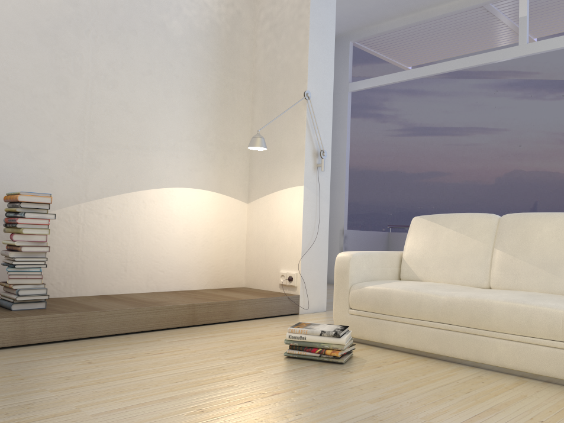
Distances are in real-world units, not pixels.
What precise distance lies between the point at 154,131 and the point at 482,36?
5.12 metres

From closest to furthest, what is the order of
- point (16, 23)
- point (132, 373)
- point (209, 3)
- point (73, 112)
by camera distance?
point (132, 373)
point (16, 23)
point (73, 112)
point (209, 3)

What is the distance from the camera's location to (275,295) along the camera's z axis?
432 cm

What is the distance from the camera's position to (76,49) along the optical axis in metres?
3.79

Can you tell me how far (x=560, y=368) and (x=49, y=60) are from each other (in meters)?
3.63

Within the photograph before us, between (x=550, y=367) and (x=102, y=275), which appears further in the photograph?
(x=102, y=275)

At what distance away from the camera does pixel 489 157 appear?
1057 centimetres

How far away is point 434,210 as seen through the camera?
1061 cm

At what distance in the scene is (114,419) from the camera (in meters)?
1.82

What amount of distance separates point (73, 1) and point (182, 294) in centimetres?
231

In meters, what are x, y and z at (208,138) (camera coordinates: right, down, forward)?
(-0.65, -0.64, 4.62)

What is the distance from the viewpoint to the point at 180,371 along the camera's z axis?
248cm

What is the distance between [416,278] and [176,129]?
2281 mm

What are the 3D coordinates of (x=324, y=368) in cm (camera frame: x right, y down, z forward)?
(21, 78, 262)

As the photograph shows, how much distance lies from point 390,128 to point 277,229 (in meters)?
6.78

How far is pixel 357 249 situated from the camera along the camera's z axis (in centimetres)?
759

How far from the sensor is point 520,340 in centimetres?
259

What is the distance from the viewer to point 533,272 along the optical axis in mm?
3089

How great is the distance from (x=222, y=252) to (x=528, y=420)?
316cm

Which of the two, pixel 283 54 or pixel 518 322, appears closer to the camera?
pixel 518 322

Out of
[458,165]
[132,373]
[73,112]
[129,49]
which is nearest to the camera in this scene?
[132,373]

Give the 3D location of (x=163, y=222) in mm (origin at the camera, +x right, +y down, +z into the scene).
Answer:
(-972, 92, 4292)

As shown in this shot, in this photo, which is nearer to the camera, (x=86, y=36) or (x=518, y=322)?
(x=518, y=322)
